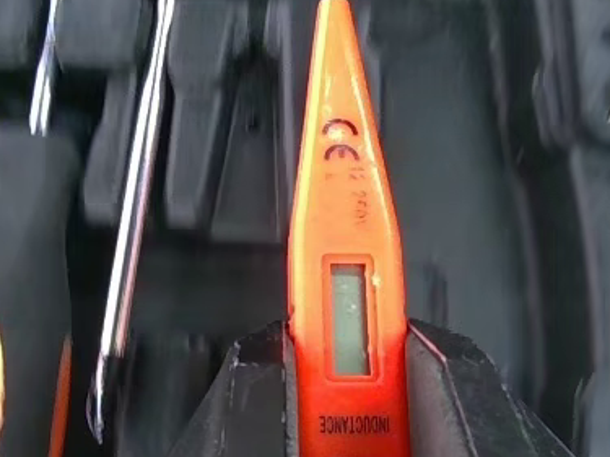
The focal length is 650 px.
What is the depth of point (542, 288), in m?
0.13
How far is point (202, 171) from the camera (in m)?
0.12
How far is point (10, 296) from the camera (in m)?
0.11
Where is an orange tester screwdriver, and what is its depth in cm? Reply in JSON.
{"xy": [350, 340], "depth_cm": 8.9}
